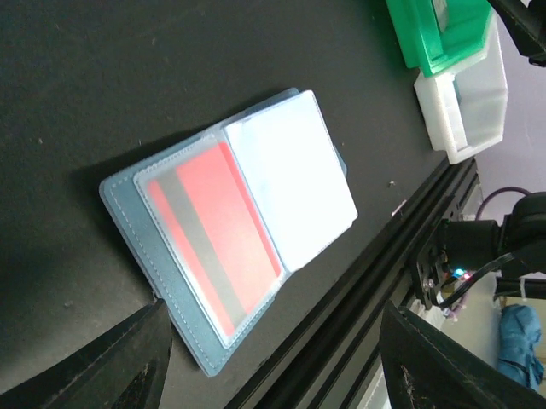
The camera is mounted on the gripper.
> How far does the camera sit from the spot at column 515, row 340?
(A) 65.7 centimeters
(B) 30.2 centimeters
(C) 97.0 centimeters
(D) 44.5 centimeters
(A)
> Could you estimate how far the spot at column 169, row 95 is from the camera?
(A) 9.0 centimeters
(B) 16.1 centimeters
(B)
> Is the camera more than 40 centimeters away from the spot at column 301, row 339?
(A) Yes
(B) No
(B)
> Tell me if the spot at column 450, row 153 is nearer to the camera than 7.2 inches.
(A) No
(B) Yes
(A)
